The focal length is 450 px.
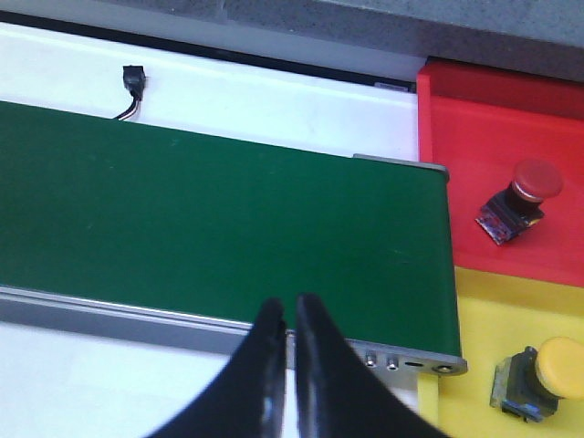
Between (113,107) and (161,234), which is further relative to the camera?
(113,107)

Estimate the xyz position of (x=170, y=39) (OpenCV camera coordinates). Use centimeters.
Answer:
(-13.7, -19.4, 52.1)

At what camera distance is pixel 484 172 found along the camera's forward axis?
1.500 ft

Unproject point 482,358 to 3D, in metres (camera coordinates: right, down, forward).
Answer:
(0.149, 0.115, 0.349)

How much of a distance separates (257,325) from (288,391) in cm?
1.9

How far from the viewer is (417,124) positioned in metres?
0.49

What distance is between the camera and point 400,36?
0.45 metres

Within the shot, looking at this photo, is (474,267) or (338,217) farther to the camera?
(474,267)

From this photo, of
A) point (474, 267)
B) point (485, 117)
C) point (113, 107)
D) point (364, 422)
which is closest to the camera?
point (364, 422)

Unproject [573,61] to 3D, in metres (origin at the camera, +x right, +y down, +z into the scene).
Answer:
(0.281, -0.145, 0.447)

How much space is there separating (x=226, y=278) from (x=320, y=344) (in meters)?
0.21

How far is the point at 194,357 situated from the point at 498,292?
9.66 inches

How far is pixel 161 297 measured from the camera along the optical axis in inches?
11.11

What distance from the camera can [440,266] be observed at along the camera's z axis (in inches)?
12.27

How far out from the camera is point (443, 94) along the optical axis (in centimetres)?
50.8

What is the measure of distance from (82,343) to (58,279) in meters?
0.07

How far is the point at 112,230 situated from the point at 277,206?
0.11m

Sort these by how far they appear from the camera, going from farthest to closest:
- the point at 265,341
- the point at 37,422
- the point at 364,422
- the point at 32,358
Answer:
the point at 32,358
the point at 37,422
the point at 265,341
the point at 364,422

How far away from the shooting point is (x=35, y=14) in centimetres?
50.9

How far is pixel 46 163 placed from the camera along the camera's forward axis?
1.082 feet

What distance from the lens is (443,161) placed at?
18.15 inches

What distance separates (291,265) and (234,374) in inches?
8.89

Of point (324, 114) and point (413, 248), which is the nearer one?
point (413, 248)
